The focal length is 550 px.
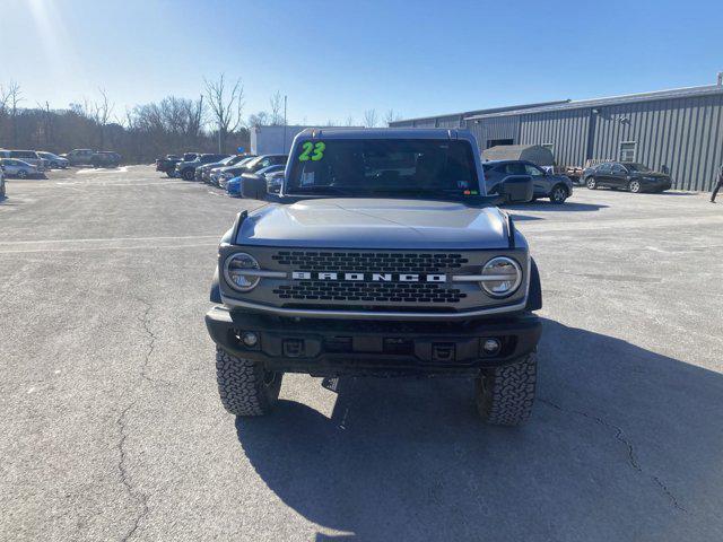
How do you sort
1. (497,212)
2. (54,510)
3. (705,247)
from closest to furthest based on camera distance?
(54,510) → (497,212) → (705,247)

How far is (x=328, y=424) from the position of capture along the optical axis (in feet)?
12.0

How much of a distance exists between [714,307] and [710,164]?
80.0 feet

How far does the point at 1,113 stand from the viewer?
2827 inches

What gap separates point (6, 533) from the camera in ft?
8.37

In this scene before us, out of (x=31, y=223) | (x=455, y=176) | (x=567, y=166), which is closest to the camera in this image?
(x=455, y=176)

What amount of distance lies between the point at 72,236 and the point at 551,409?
11.1m

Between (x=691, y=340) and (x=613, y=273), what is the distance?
122 inches

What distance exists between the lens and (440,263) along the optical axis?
2.98m

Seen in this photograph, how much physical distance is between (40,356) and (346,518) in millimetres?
3506

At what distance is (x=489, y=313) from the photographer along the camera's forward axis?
299cm

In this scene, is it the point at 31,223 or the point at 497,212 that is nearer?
the point at 497,212

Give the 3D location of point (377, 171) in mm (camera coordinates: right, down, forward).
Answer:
(135, -821, 4516)

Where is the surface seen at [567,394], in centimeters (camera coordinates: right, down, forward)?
(156, 94, 416)

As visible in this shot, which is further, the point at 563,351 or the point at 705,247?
the point at 705,247

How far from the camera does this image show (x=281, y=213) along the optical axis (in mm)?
3670

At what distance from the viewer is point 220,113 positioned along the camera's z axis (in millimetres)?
68500

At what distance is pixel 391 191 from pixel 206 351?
2208mm

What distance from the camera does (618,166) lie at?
2714 centimetres

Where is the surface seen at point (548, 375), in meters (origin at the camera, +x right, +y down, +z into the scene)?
(1.53, 0.85, 4.50)

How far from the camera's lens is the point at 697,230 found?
13328 millimetres

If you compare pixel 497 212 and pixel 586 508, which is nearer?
pixel 586 508

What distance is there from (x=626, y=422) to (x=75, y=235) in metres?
11.6
